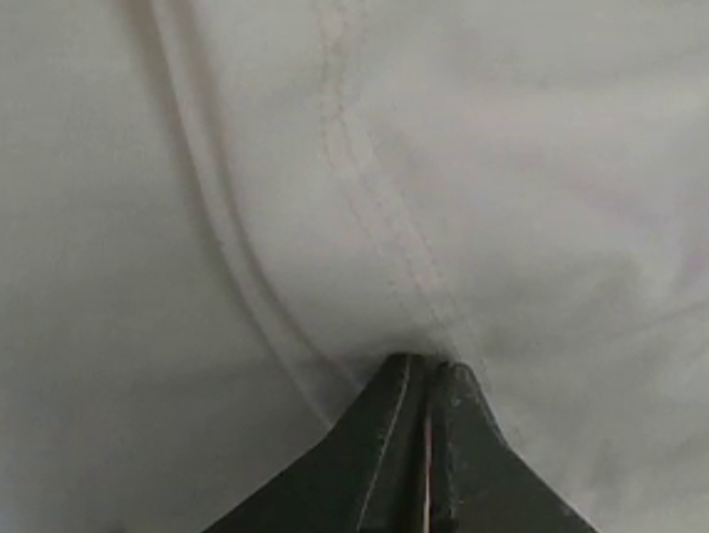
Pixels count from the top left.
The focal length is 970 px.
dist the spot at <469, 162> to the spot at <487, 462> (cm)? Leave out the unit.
5.3
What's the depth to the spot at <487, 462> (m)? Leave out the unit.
0.100
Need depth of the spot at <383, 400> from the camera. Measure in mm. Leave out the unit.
122
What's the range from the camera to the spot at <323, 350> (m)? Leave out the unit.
0.142
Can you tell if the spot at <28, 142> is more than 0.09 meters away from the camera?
Yes
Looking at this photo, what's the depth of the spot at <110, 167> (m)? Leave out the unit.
0.126
